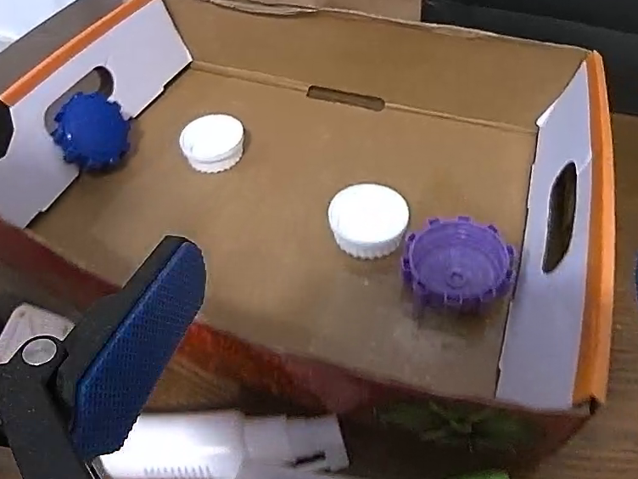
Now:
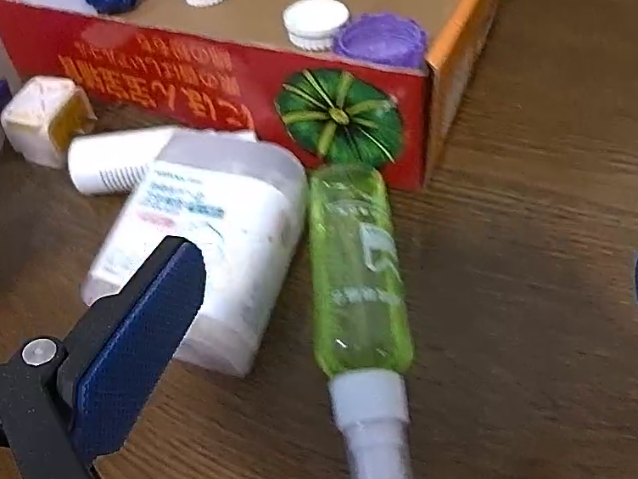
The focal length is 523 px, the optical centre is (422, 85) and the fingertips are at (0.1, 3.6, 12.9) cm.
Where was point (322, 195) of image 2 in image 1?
out of view
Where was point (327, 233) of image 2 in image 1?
out of view
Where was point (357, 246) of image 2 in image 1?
out of view
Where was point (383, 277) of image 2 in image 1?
out of view
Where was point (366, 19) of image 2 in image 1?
[436, 225]
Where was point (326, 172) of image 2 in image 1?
out of view
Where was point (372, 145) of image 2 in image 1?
[494, 442]
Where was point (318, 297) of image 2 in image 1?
out of view
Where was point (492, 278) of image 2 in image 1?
out of view
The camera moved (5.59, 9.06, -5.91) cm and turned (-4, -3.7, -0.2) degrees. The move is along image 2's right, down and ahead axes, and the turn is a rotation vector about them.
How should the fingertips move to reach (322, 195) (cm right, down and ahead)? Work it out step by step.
Same point in image 1: out of view, so can't triangulate
Depth by eye ≈ 19.7 cm
Right of the camera ≈ -3.8 cm
Down from the camera ≈ 4.3 cm
Offset = (right, down, depth) − fingertips = (-3.8, 4.3, 19.7) − (0.1, 3.6, 12.9) = (-3.9, 0.7, 6.8) cm
Would closing now pinch that exact spot? no
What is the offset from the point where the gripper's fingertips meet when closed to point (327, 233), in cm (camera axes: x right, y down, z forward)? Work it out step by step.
Same point in image 1: out of view, so can't triangulate
Depth by eye ≈ 18.1 cm
Right of the camera ≈ -3.4 cm
Down from the camera ≈ 5.3 cm
Offset = (right, down, depth) − fingertips = (-3.4, 5.3, 18.1) − (0.1, 3.6, 12.9) = (-3.5, 1.7, 5.2) cm
Would closing now pinch that exact spot? no
